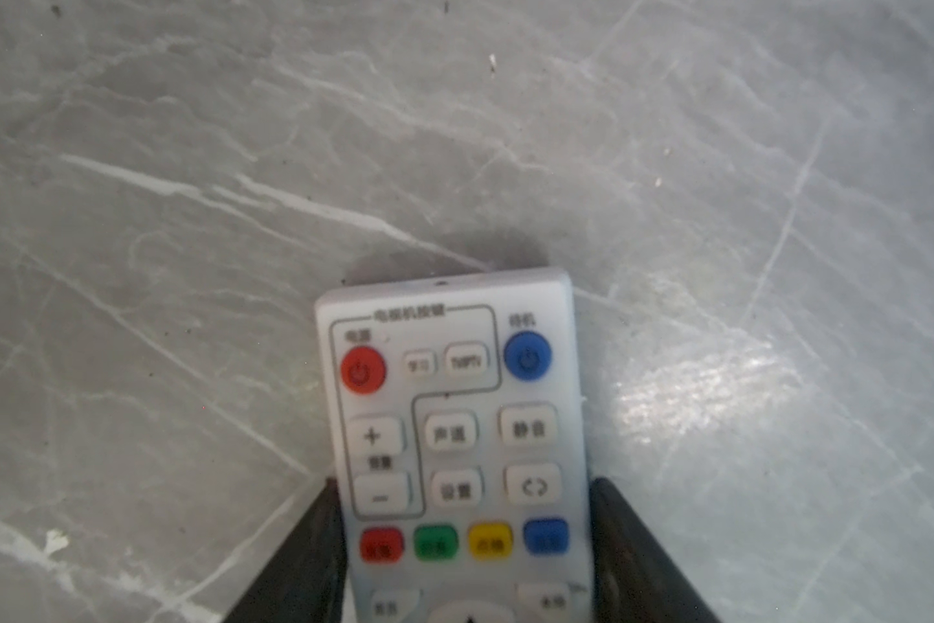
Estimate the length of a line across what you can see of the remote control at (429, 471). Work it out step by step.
Physical span ≈ 4.7 cm
Edge pixels: (338, 479), (585, 458)
Span in pixels = √((585 - 338)² + (479 - 458)²) = 248 px
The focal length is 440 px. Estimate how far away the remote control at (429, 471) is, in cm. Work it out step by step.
Depth = focal length · physical span / span in pixels = 440 · 4.7 / 248 = 8.3 cm
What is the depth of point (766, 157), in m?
0.09
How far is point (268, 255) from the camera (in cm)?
9.7
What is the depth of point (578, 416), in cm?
8.0
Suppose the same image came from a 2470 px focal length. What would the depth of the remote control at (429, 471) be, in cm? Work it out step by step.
Depth = focal length · physical span / span in pixels = 2470 · 4.7 / 248 = 46.8 cm
